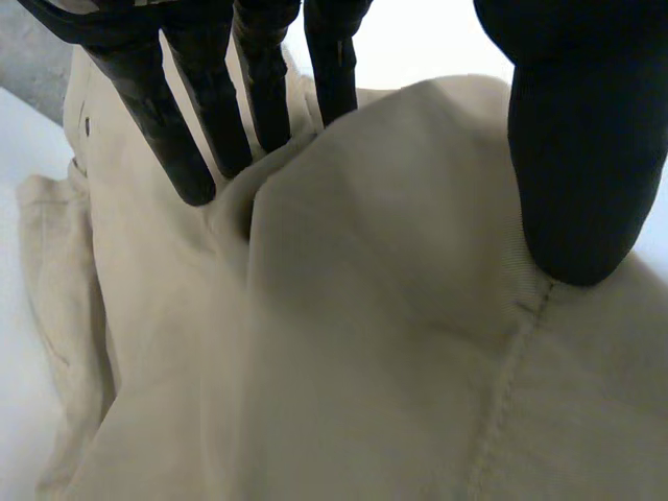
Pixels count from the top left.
Checking: how far is the spot at (128, 338) from my camera right now in meters? Roughly is fine.
0.18 metres

Work out how far the spot at (82, 215) is from the camera's viewpoint. Use meters. Roughly is fine.
0.28 metres

Estimate the camera's range to the spot at (110, 214). Use meters. Roughly is fine.
0.20 metres

Camera-to-spot at (115, 128) range in meters? Roughly is fine.
0.20 metres

How far away from the viewer does the spot at (106, 137) sit in meters? Roughly is fine.
0.20 metres

Estimate how far from the lens the spot at (99, 385) is. Use meters. Roughly is fine.
0.18 metres

Say the depth of the spot at (6, 180). Use meters. Roughly is fine.
0.32 metres

